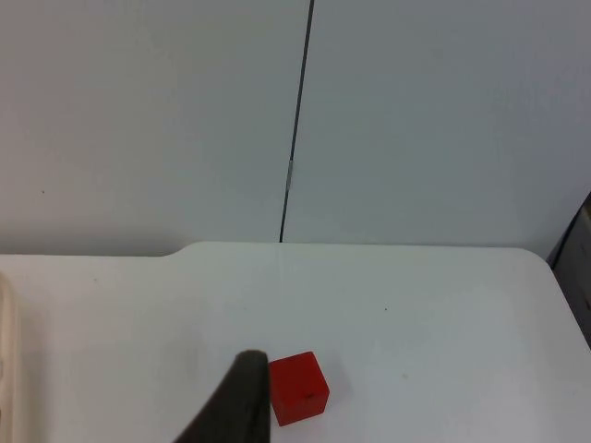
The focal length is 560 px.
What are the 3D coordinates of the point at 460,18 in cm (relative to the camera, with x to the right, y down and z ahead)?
(15.8, -20.9, 54.2)

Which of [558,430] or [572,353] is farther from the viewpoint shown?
[572,353]

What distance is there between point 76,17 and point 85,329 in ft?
1.086

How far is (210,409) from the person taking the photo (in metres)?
0.089

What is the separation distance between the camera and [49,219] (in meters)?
0.704

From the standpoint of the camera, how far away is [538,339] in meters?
0.700

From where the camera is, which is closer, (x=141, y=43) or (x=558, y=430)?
(x=141, y=43)

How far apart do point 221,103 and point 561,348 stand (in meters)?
0.499

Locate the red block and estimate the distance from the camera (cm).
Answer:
(297, 389), 56.0 cm

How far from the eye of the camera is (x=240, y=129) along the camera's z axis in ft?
2.038

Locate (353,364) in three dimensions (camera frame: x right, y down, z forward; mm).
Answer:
(67, 145, 646)

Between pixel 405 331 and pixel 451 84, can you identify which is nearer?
pixel 451 84

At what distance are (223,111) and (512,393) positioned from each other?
1.475 feet

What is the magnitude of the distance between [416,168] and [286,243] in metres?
0.203

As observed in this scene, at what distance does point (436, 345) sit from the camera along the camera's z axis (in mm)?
677

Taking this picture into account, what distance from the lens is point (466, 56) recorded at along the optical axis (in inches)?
22.61

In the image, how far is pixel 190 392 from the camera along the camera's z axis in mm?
600

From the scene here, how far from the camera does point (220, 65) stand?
56.1cm
